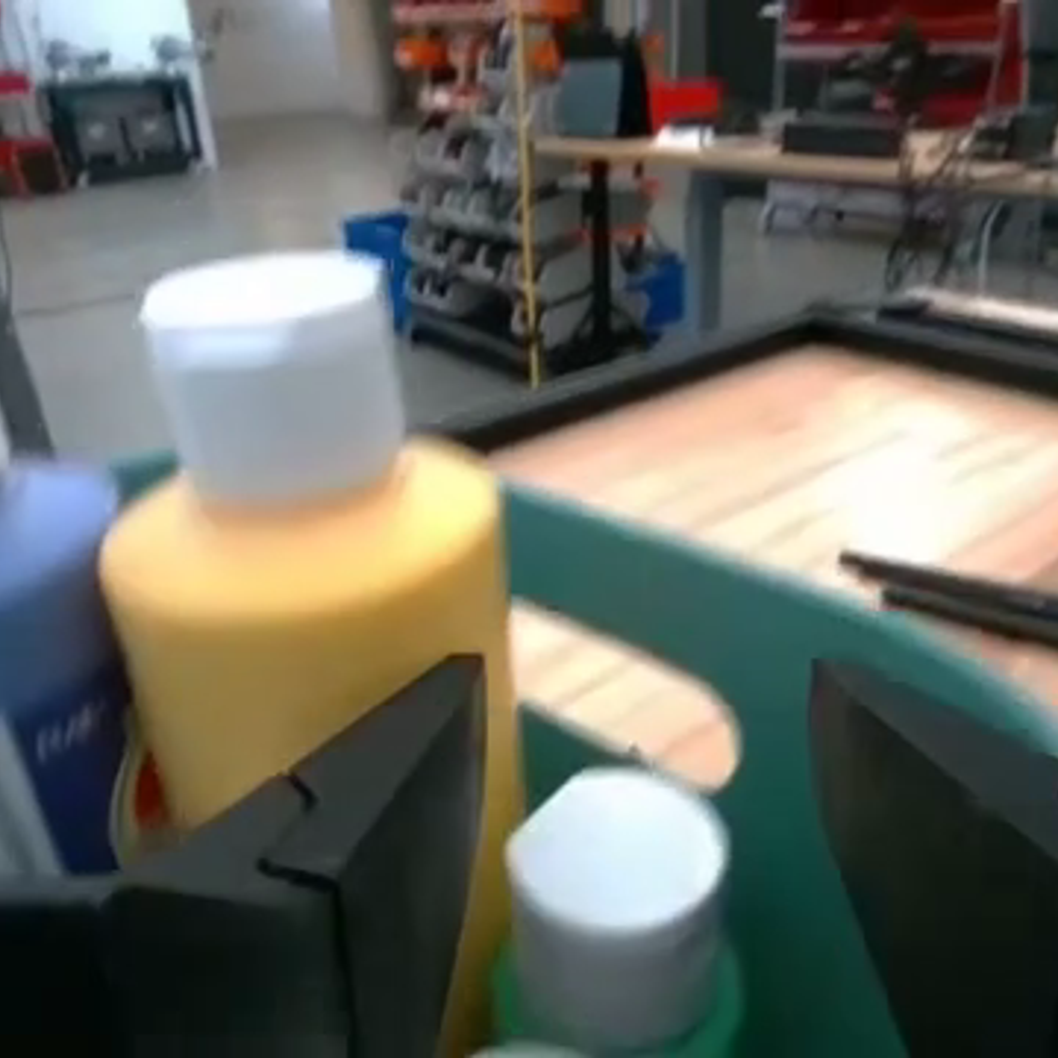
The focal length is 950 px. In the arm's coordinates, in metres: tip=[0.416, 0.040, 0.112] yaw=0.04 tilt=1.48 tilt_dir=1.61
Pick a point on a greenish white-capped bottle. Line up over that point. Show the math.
Greenish white-capped bottle: pixel (618, 865)
Where the gripper would land: (646, 823)
Gap right in the picture ≈ -0.004 m
Gap up in the picture ≈ -0.007 m
Picture right, in the arm's axes = (cos(yaw), sin(yaw)) = (cos(0.04), sin(0.04)) = (0.999, 0.040)
Picture up, in the arm's axes = (-sin(yaw), cos(yaw)) = (-0.040, 0.999)
Move = gap right × picture right + gap up × picture up = -0.004 × (0.999, 0.040) + (-0.007) × (-0.040, 0.999) = (-0.004, -0.007) m
Goal = tip + move = (0.416, 0.040) + (-0.004, -0.007) = (0.412, 0.033) m
Length of the move = √((-0.004)² + (-0.007)²) = 0.008 m
Already lined up (within 0.02 m)? 0.008 < 0.02, so yes
